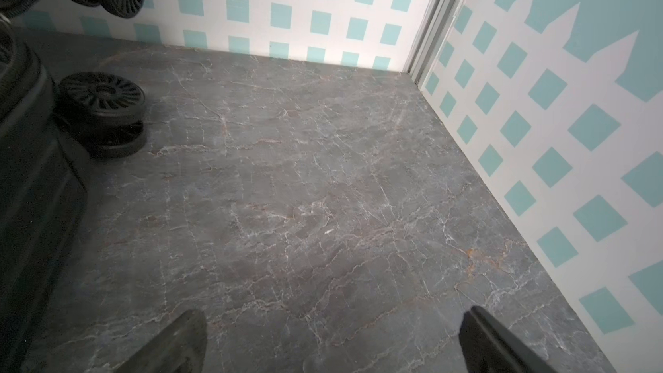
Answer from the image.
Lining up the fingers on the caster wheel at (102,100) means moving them 18 centimetres to the left and 5 centimetres up.
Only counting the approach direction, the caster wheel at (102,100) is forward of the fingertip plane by 14 centimetres.
